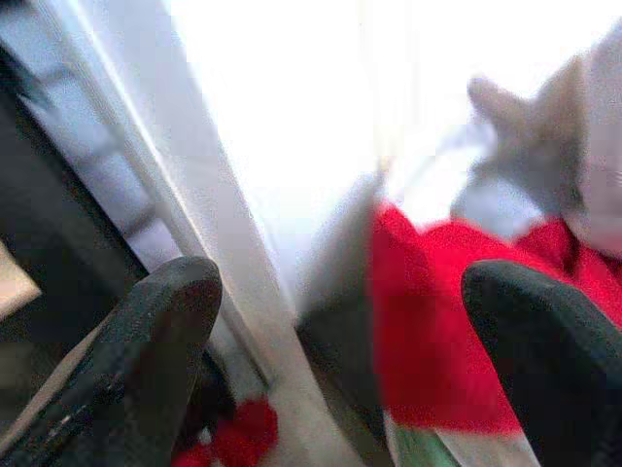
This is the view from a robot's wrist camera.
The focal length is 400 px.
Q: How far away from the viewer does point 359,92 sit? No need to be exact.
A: 484mm, roughly.
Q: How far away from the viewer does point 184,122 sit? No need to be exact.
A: 341mm, roughly.
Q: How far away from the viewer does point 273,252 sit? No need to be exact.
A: 450mm, roughly.
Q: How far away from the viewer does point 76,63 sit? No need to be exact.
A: 366mm, roughly.
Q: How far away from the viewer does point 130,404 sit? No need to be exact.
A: 60mm, roughly.
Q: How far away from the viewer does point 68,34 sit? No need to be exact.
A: 348mm, roughly.
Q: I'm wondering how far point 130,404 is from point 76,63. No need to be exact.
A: Around 412mm.
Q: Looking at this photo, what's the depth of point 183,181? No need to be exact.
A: Somewhere near 423mm.
